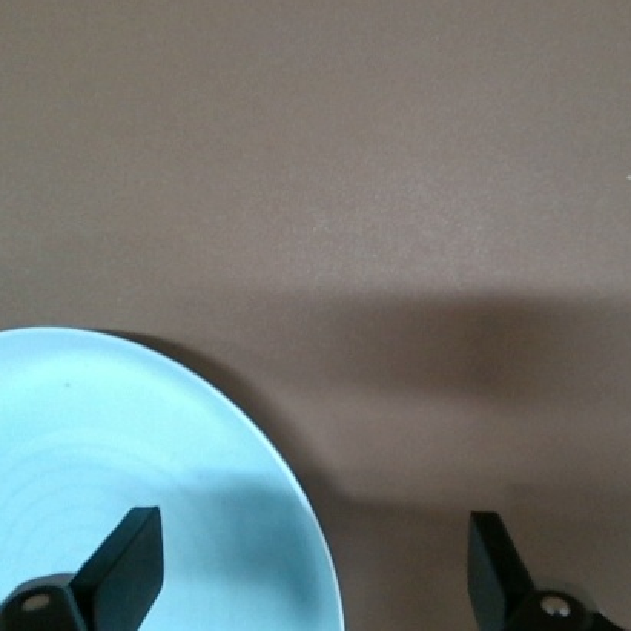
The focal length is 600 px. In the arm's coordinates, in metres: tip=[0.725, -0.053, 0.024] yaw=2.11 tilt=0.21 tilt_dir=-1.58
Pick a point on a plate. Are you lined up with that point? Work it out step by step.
Plate: at (20, 442)
Spot straight below the gripper: (337, 506)
Offset right in the picture ≈ -0.107 m
Offset up in the picture ≈ 0.018 m
Picture right, in the arm's axes = (cos(yaw), sin(yaw)) = (cos(2.11), sin(2.11)) = (-0.513, 0.858)
Picture up, in the arm's axes = (-sin(yaw), cos(yaw)) = (-0.858, -0.513)
Move = offset right × picture right + offset up × picture up = -0.107 × (-0.513, 0.858) + 0.018 × (-0.858, -0.513) = (0.039, -0.101) m
Target = tip + move = (0.725, -0.053) + (0.039, -0.101) = (0.764, -0.154) m
Distance to move = √(0.039² + (-0.101)²) = 0.108 m
Lined up (within 0.02 m)? 0.108 ≥ 0.02, so no
